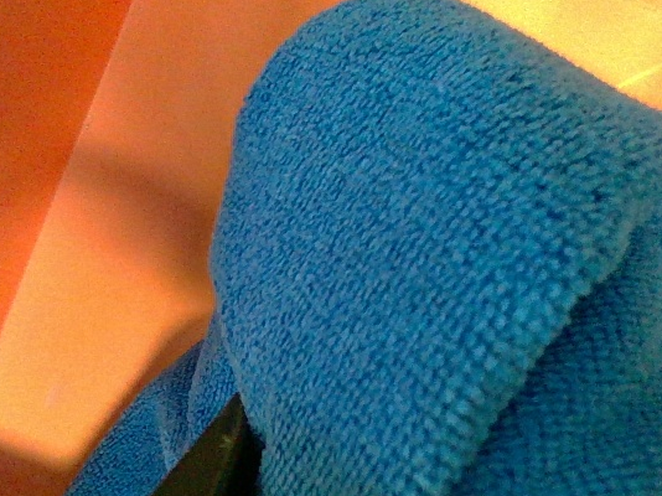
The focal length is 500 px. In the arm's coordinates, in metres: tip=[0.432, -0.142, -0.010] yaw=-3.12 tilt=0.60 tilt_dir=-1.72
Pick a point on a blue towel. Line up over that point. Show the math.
Blue towel: at (418, 277)
Where the gripper would land: (320, 406)
Gap right in the image ≈ 0.004 m
Gap up in the image ≈ 0.023 m
Image right, in the arm's axes = (cos(yaw), sin(yaw)) = (cos(-3.12), sin(-3.12)) = (-1.000, -0.022)
Image up, in the arm's axes = (-sin(yaw), cos(yaw)) = (0.022, -1.000)
Move = gap right · image right + gap up · image up = 0.004 · (-1.000, -0.022) + 0.023 · (0.022, -1.000) = (-0.003, -0.023) m
Target = tip + move = (0.432, -0.142) + (-0.003, -0.023) = (0.429, -0.165) m
Distance to move = √((-0.003)² + (-0.023)²) = 0.023 m
Lined up already (within 0.02 m)? 0.023 ≥ 0.02, so no
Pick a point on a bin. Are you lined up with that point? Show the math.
Bin: at (35, 239)
Where the gripper would land: (320, 406)
Gap right in the image ≈ -0.088 m
Gap up in the image ≈ 0.046 m
Image right, in the arm's axes = (cos(yaw), sin(yaw)) = (cos(-3.12), sin(-3.12)) = (-1.000, -0.022)
Image up, in the arm's axes = (-sin(yaw), cos(yaw)) = (0.022, -1.000)
Move = gap right · image right + gap up · image up = -0.088 · (-1.000, -0.022) + 0.046 · (0.022, -1.000) = (0.089, -0.044) m
Target = tip + move = (0.432, -0.142) + (0.089, -0.044) = (0.521, -0.186) m
Distance to move = √(0.089² + (-0.044)²) = 0.099 m
Lined up (within 0.02 m)? 0.099 ≥ 0.02, so no
